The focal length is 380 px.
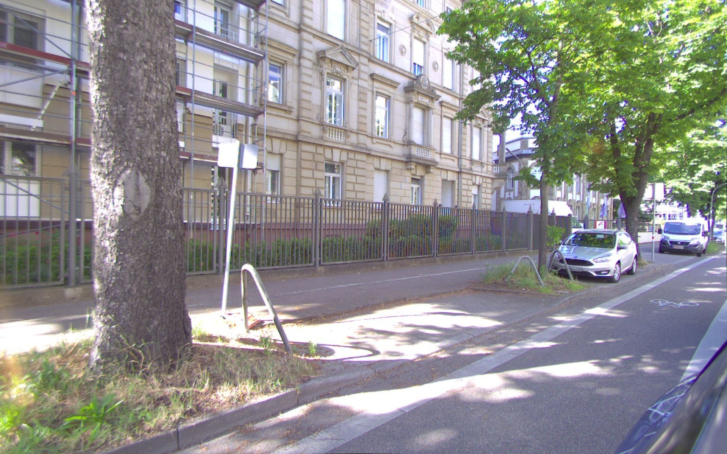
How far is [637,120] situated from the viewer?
14081 mm

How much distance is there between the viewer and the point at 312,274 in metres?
9.48

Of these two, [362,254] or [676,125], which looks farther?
[676,125]

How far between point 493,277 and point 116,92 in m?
8.49

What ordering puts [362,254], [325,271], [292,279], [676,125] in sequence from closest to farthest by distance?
1. [292,279]
2. [325,271]
3. [362,254]
4. [676,125]

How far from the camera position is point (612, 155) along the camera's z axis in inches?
726

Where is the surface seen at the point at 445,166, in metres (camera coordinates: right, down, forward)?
(5.38, -3.33, 23.21)

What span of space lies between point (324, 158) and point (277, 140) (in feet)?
7.79

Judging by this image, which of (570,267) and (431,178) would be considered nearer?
(570,267)

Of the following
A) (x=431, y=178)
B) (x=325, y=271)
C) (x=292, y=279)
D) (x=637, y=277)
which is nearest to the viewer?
(x=292, y=279)

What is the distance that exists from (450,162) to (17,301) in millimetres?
21627

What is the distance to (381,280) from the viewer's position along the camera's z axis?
897 cm

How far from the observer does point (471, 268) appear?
38.7 ft

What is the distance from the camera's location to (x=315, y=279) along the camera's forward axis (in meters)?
8.81

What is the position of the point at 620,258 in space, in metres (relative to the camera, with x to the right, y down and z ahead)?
(7.72, 1.03, 11.08)

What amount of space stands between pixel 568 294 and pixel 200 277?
7.79 metres

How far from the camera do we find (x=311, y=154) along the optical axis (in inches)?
647

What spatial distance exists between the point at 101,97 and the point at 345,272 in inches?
300

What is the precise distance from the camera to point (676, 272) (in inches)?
509

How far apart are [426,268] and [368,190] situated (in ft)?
27.2

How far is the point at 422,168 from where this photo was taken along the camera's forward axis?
72.0 feet

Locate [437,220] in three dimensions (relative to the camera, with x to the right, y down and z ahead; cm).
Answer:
(277, -8, 1324)

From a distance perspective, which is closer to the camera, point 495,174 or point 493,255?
point 493,255
